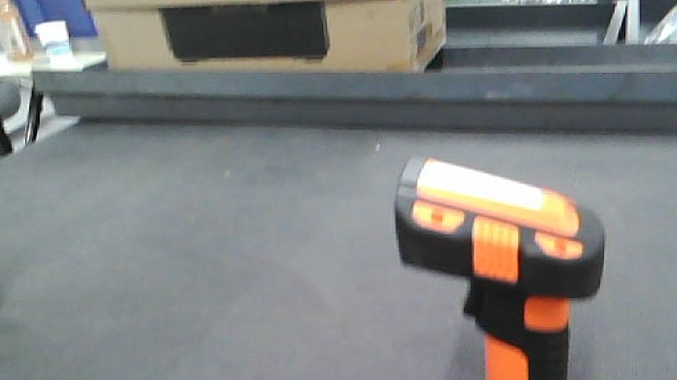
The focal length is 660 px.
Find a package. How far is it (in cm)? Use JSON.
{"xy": [182, 27], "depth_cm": 92.9}
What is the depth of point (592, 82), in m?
0.787
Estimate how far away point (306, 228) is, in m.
0.672
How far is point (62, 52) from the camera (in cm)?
160.3
